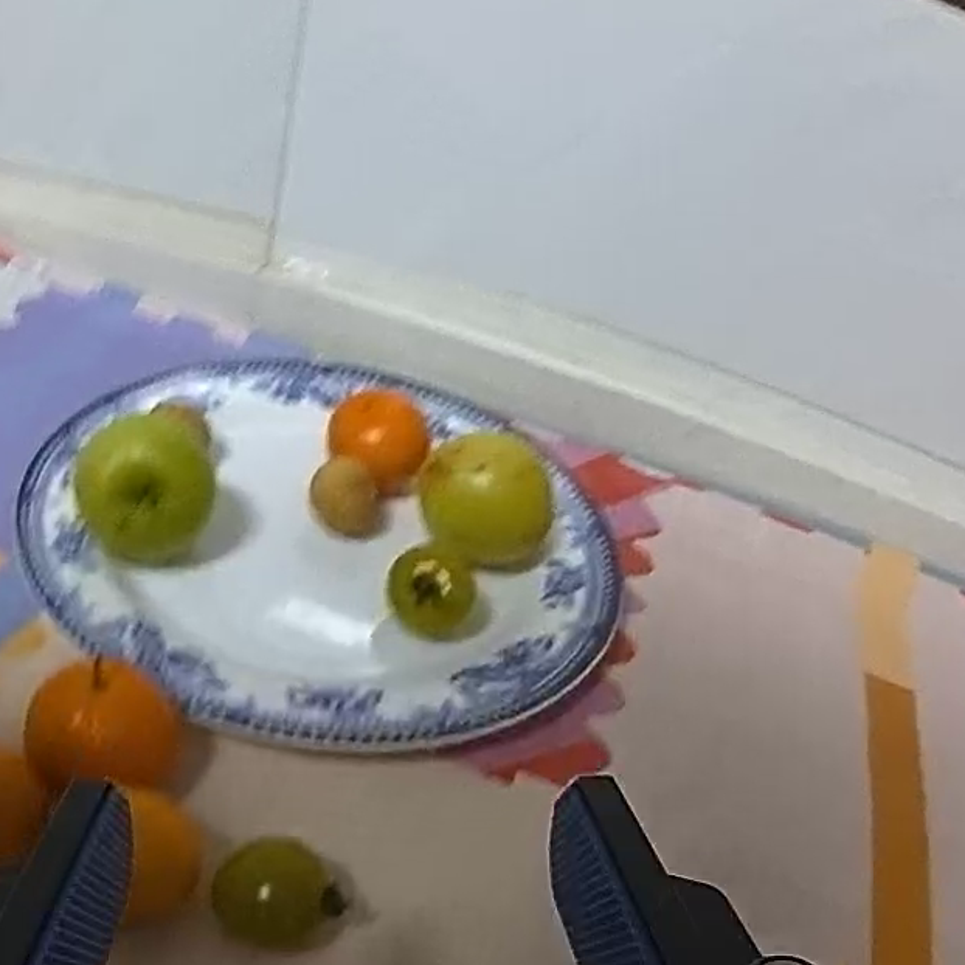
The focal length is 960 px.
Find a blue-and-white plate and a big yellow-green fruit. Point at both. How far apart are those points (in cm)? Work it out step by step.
Blue-and-white plate: pixel (270, 636), depth ≈ 30.3 cm
Big yellow-green fruit: pixel (486, 489), depth ≈ 32.4 cm
Offset across the image ≈ 8.7 cm
Depth offset = 32.4 − 30.3 = 2.1 cm
Distance = √(offset across the image² + depth offset²) = √(8.7² + 2.1²) = 8.9 cm
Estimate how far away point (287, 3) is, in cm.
37.5
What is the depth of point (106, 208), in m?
0.463
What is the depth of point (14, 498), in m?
0.344
